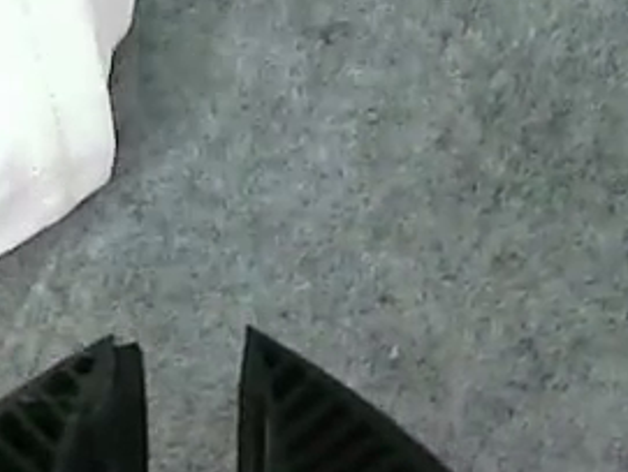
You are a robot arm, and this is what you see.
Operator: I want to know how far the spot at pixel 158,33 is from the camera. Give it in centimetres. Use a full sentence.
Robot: Seen from the camera, the spot at pixel 158,33 lies at a depth of 22.0 cm.
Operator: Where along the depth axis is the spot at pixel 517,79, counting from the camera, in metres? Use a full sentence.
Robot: In this image, the depth of the spot at pixel 517,79 is roughly 0.242 m.
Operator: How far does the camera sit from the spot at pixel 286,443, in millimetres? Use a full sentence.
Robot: The camera sees the spot at pixel 286,443 at a depth of 112 mm.
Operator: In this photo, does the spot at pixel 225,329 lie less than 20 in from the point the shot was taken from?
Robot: Yes
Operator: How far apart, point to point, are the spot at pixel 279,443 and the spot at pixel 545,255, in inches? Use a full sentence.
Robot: The spot at pixel 545,255 lies at a distance from the spot at pixel 279,443 of about 6.2 in.
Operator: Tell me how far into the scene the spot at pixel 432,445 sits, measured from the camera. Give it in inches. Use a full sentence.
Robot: In camera coordinates, the spot at pixel 432,445 has a depth of 10.6 in.
